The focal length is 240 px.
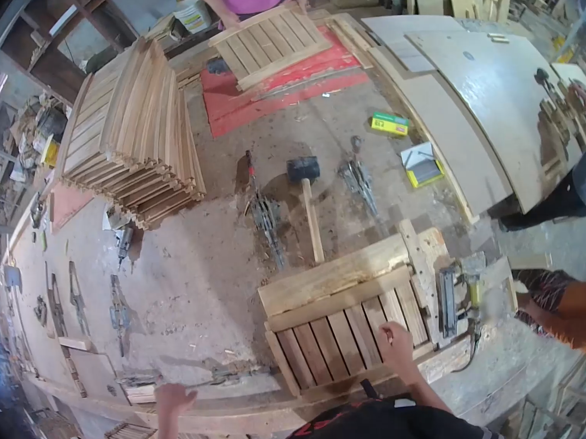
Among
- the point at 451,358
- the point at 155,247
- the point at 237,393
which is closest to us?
the point at 451,358

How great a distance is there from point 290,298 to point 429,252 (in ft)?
1.358

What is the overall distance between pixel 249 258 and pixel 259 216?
13.2 cm

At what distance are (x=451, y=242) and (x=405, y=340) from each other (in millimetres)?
362

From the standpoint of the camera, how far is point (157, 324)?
707 millimetres

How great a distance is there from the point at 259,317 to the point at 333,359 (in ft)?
0.826

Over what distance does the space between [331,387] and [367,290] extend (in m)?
0.316

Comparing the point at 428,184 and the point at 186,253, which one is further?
the point at 186,253

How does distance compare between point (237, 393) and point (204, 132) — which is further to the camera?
point (204, 132)

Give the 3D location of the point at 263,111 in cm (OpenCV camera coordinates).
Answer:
(-10.8, -38.8, 79.3)

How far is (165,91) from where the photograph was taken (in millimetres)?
621

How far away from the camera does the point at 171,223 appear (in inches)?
30.28

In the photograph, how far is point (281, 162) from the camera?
29.28 inches

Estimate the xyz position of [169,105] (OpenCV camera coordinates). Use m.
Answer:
(-0.411, -0.373, 0.646)

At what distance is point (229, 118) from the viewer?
80.5 centimetres

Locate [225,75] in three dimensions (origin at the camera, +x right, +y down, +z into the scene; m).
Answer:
(-0.285, -0.590, 0.826)

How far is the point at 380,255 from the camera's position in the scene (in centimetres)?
61.6

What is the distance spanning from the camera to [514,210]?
25.66 inches

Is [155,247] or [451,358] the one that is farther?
[155,247]

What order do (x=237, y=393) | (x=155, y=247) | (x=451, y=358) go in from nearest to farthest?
(x=451, y=358) < (x=237, y=393) < (x=155, y=247)

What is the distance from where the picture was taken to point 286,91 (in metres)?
0.795

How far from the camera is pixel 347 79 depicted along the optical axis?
2.541 ft

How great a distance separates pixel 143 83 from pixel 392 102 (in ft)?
2.622
